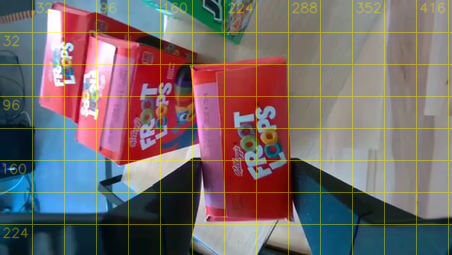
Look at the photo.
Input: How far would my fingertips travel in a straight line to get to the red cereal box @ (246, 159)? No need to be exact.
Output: 16mm
